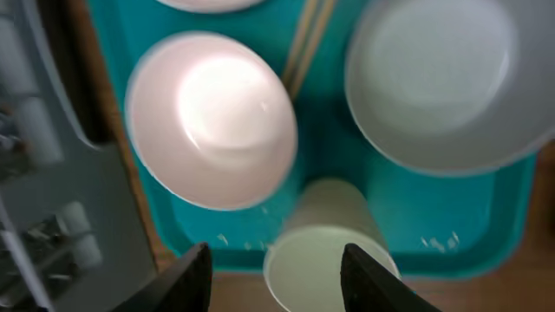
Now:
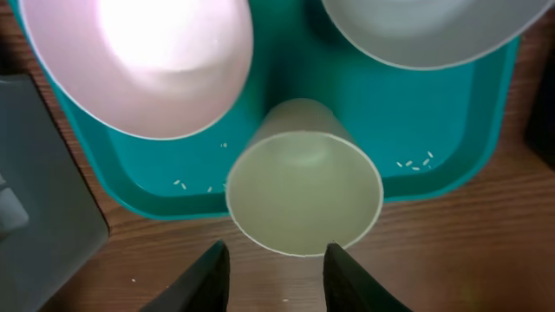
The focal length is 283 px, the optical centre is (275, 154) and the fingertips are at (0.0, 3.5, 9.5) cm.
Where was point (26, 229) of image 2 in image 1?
[98, 269]
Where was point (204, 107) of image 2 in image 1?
[251, 183]
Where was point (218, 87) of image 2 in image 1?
[264, 166]
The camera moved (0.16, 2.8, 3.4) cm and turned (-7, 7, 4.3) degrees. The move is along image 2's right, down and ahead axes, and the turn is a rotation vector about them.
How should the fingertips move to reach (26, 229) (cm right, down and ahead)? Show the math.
Match in image 1: (98, 269)
Lens distortion: small
Without the rotation = (98, 269) rotated by (7, -7, -4.3) degrees = (64, 253)
Parallax in x = 64 − 26 = 38 px
Pixels from centre = 64 − 275 = -211 px
Depth = (focal length × move right − pixels from centre × move ahead) / parallax = (283 × 0.16 − (-211) × 3.4) / 38 = (45.28 − (-717.4)) / 38 = 762.68 / 38 = 20.1 cm
Right of the camera ≈ -17.9 cm
Down from the camera ≈ 5.4 cm
From the fingertips = (right, down, depth) − fingertips = (-17.9, 5.4, 20.1) − (0.0, 3.5, 9.5) = (-17.9, 1.9, 10.6) cm
Would closing now pinch that exact spot? no
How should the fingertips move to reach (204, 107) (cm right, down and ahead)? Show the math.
Match in image 1: (251, 183)
Lens distortion: small
Without the rotation = (251, 183) rotated by (7, -7, -4.3) degrees = (217, 152)
Parallax in y = 152 − 107 = 45 px
Pixels from centre = 152 − 154 = -2 px
Depth = (focal length × move down − pixels from centre × move ahead) / parallax = (283 × 2.8 − (-2) × 3.4) / 45 = (792.4 − (-6.8)) / 45 = 799.2 / 45 = 17.8 cm
Right of the camera = (x − centre x) × depth / focal length = (204 − 275) × 17.8 / 283 = -4.5 cm
Down from the camera = (y − centre y) × depth / focal length = (107 − 154) × 17.8 / 283 = -3.0 cm
From the fingertips = (right, down, depth) − fingertips = (-4.5, -3.0, 17.8) − (0.0, 3.5, 9.5) = (-4.5, -6.5, 8.3) cm
Would closing now pinch that exact spot? no
